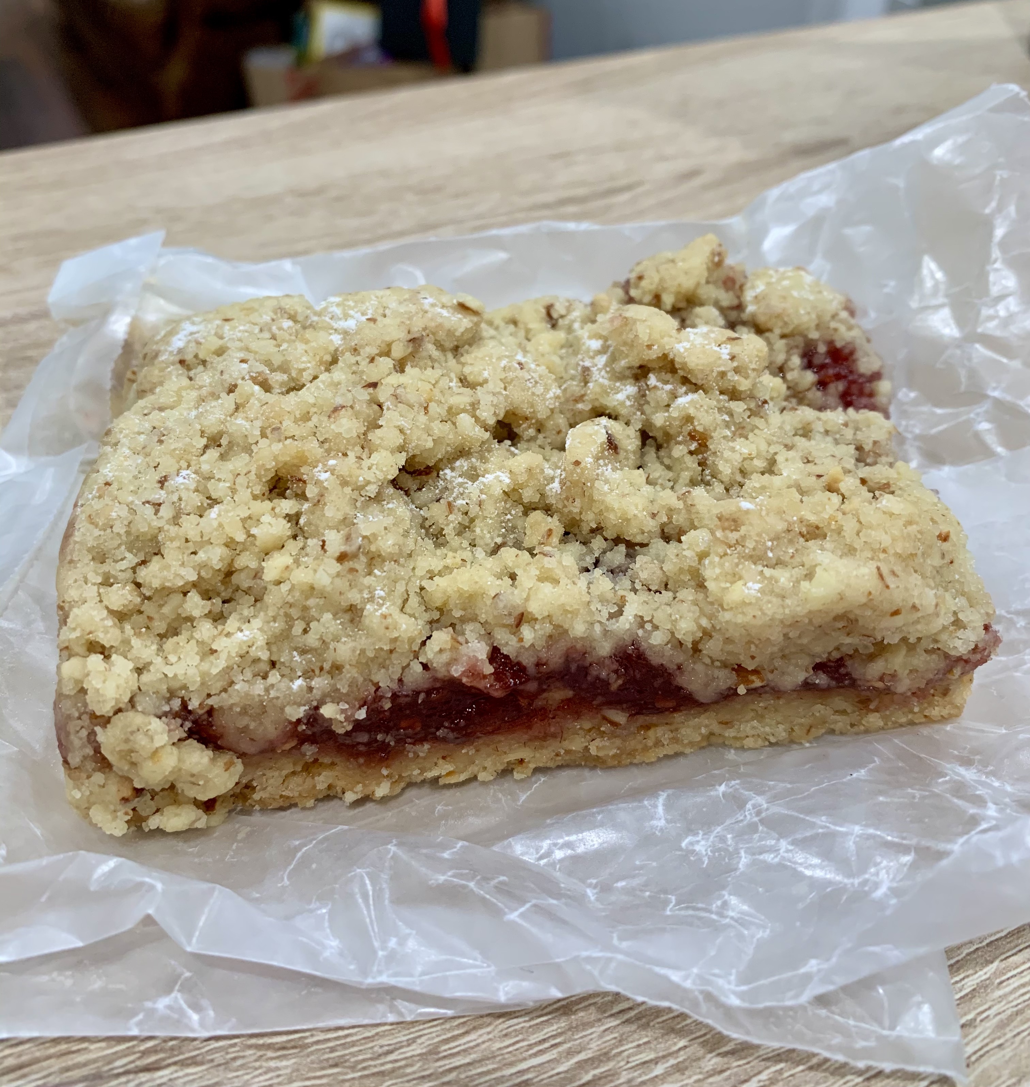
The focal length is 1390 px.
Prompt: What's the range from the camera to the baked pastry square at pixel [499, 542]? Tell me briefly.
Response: 0.158 m from the camera.

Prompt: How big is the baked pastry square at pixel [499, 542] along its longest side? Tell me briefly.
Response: Around 0.100 m, longest side.

